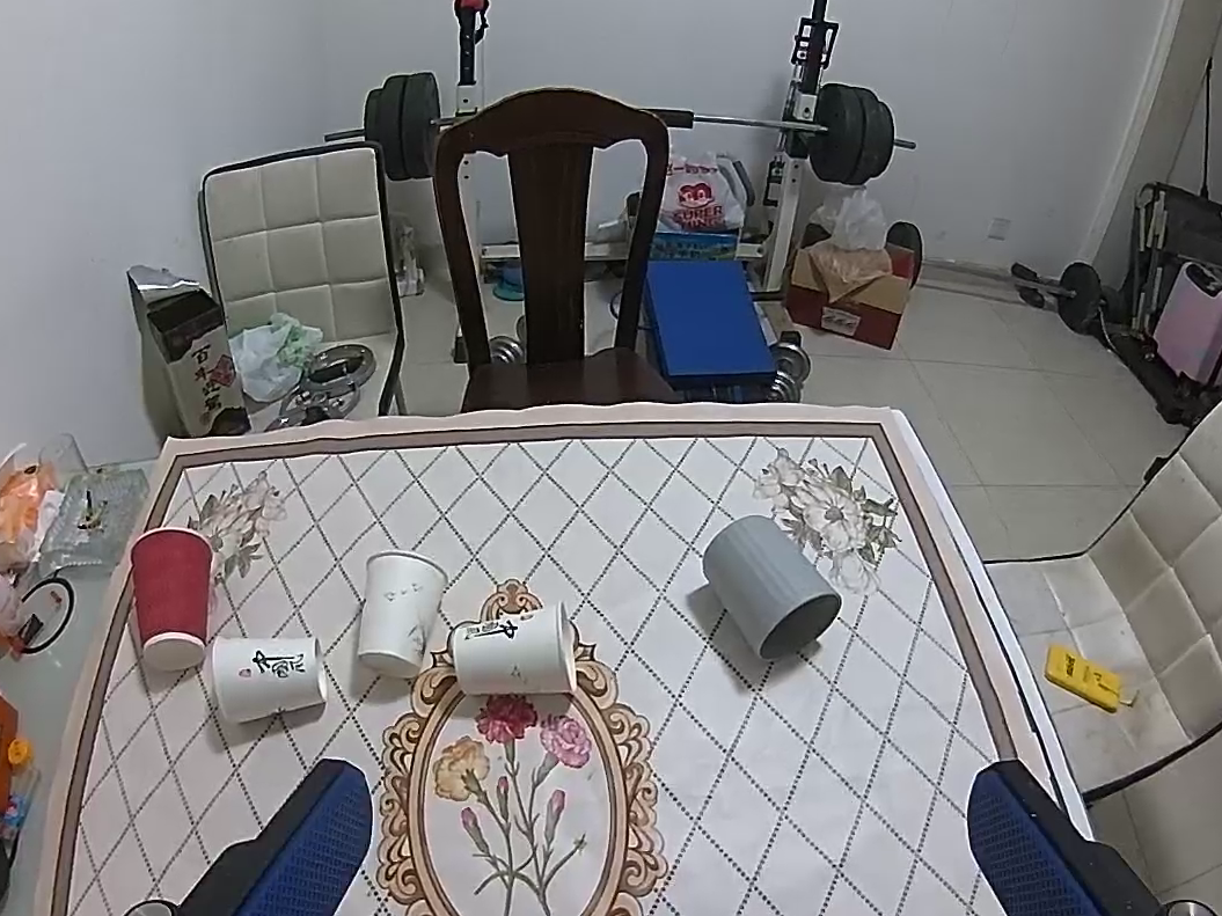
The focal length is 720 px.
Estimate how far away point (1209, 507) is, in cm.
87.9
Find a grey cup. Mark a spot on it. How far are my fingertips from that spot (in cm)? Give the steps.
Where the fingertips would meet: pixel (676, 758), depth ≈ 12.9 cm
Grey cup: pixel (768, 586), depth ≈ 56.8 cm
Forward = object depth - fingertip depth = 56.8 - 12.9 = 43.9 cm
Right of the fingertips ≈ 7.7 cm
Down from the fingertips ≈ -1.7 cm
Straight-line distance = √(forward² + right² + down²) = √(43.9² + 7.7² + (-1.7)²) = 44.6 cm
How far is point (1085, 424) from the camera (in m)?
2.154
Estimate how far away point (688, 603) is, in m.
0.644
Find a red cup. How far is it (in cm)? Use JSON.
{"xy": [169, 561], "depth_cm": 52.8}
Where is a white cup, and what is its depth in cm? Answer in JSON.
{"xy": [401, 602], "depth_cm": 54.5}
